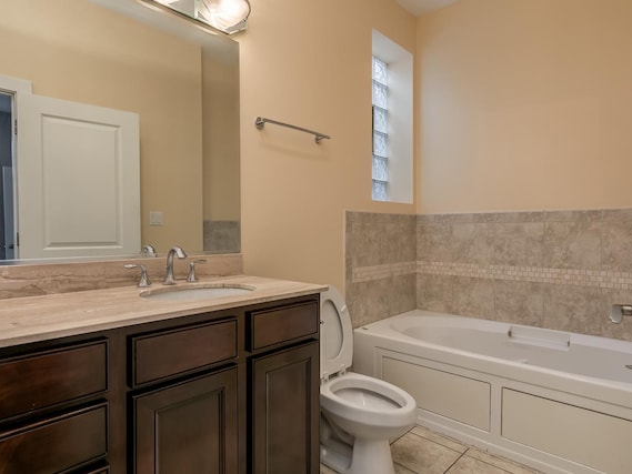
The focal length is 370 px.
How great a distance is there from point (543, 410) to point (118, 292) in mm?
1996

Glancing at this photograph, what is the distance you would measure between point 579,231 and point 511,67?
1.20m

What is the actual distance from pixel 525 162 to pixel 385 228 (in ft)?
3.35

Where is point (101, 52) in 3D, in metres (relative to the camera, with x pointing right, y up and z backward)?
(-0.83, 0.71, -1.40)

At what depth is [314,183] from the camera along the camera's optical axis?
222cm

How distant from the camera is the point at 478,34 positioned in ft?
9.04

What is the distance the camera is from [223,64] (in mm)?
1802

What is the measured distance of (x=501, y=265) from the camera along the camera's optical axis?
2687mm

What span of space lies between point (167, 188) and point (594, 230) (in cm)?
248

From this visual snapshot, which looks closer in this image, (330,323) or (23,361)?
(23,361)

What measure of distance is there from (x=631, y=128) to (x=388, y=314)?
1847 millimetres

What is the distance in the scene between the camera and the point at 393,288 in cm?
285

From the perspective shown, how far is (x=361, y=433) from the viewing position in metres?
1.64

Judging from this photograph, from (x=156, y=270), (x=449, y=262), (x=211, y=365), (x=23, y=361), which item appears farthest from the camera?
(x=449, y=262)

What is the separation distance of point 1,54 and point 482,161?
2.74 metres

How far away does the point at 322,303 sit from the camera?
1988mm

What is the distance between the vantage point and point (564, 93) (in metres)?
2.41

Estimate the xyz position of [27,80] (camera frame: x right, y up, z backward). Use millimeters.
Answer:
(-992, 538, -1236)

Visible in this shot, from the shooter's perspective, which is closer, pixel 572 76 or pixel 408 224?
pixel 572 76

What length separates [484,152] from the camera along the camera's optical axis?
2744mm

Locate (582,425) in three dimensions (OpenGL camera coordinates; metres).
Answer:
(1.22, -0.87, -1.76)

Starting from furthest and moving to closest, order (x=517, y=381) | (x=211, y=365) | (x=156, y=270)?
(x=517, y=381) → (x=156, y=270) → (x=211, y=365)

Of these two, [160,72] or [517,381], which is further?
[517,381]
